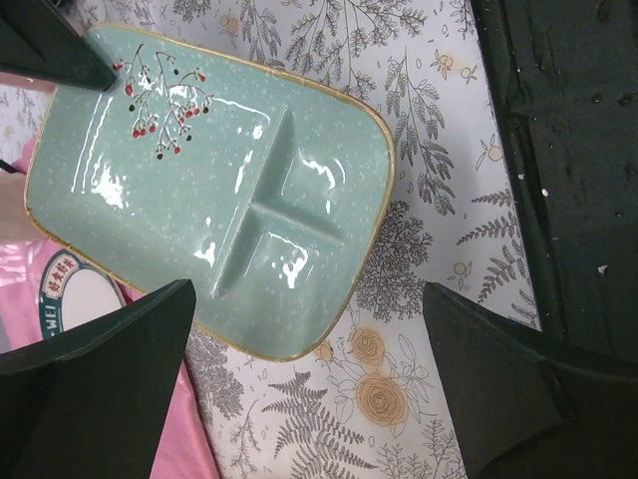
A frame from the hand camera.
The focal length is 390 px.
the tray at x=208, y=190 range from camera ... 221 millimeters
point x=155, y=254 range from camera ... 229 millimeters
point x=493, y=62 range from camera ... 227 millimeters
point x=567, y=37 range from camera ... 207 millimeters
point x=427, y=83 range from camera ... 246 millimeters
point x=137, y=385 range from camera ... 103 millimeters
